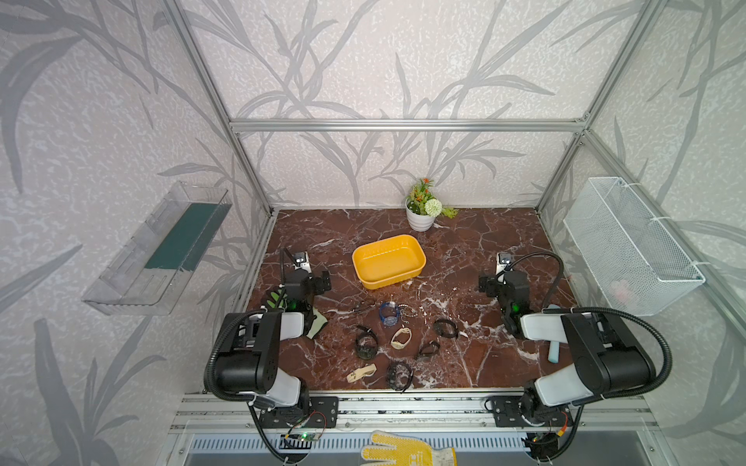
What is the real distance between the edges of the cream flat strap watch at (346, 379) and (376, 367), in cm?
8.8
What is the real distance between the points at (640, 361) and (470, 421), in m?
0.446
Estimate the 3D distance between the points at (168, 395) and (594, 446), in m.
1.081
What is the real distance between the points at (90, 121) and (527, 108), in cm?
111.2
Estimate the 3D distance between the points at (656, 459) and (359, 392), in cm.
74.4
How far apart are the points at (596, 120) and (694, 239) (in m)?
0.478
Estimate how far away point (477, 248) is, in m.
1.096
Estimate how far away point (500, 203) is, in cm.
127.1
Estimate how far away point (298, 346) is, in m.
0.864
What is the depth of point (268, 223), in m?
1.230
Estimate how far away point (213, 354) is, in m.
0.430
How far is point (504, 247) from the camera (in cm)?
110.7
